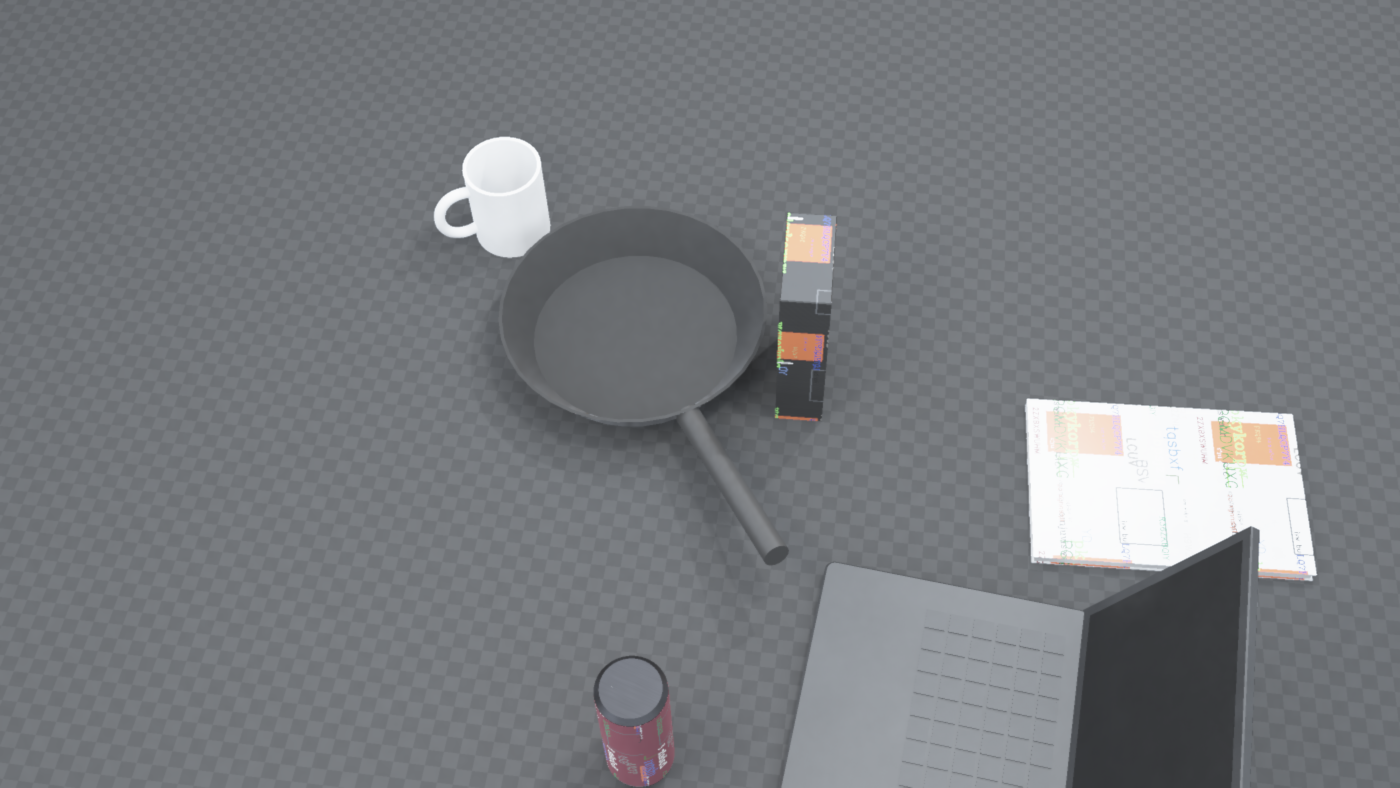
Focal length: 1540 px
Between the can seen at (x=635, y=720) and the book seen at (x=1163, y=486), the one closer to the camera is the can.
Comparing how far the surface at (x=424, y=657) and the surface at (x=812, y=204) are from the camera, the farther is the surface at (x=812, y=204).
Measured from the camera, the mug seen at (x=501, y=213) is 1.4 metres away.
Measured from the camera, the surface at (x=64, y=747) is 1.2 metres away.
Along the camera's viewing axis, the pan seen at (x=642, y=330) is 1.4 metres out.
